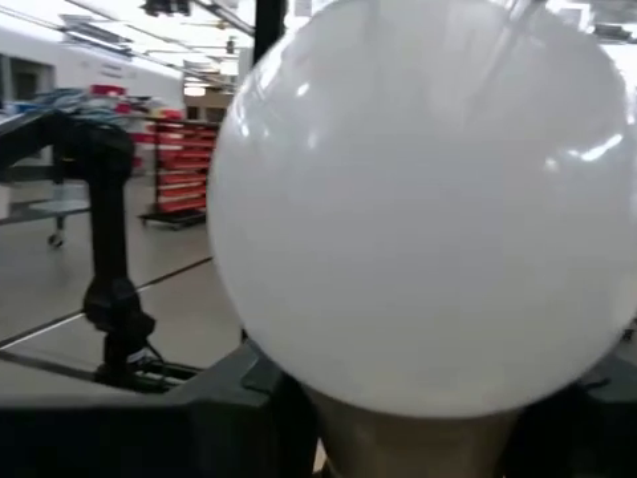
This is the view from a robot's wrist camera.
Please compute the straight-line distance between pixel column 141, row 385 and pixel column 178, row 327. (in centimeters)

188.3 centimeters

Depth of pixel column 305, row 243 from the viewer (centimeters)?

5.7 centimeters

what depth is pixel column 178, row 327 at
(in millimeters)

2494 millimeters

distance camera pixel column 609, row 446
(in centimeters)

5.1 centimeters

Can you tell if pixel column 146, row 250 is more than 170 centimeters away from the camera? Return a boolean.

true

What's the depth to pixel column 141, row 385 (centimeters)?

70.1 centimeters

